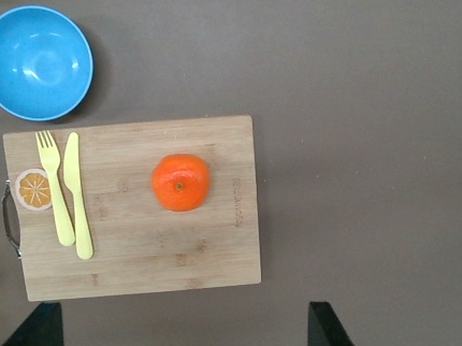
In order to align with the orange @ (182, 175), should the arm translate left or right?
Left
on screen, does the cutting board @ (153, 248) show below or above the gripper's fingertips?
Above
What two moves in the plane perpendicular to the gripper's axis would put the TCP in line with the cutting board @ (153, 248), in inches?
Left 2.9 in / down 4.1 in
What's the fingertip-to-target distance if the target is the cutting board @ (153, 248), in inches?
16.6 in
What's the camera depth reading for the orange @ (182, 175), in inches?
19.7 in
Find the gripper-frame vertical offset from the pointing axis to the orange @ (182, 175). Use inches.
Up 0.3 in
